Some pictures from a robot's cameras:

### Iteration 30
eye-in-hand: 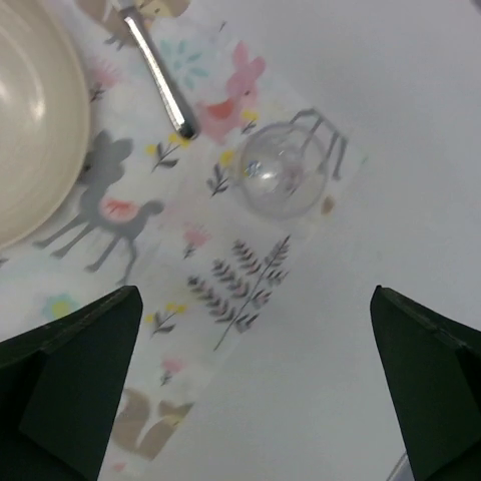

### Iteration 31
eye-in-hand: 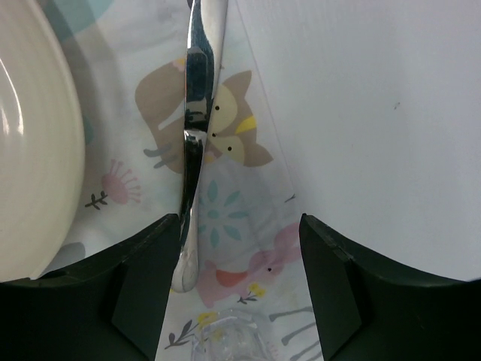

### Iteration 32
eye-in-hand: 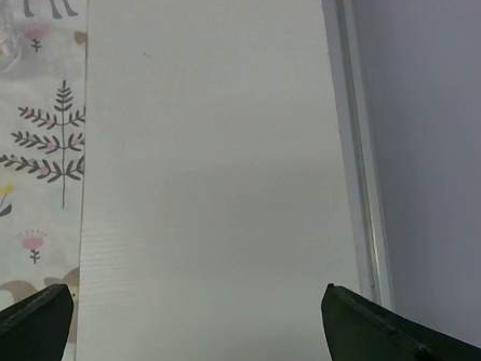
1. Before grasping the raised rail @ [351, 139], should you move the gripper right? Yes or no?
yes
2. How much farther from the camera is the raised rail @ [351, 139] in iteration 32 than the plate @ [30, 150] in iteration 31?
0.274 m
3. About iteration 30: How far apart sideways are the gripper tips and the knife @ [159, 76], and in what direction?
left by 0.070 m
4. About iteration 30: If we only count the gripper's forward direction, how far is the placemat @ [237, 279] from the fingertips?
0.114 m
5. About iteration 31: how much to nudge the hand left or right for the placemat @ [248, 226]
right by 0.006 m
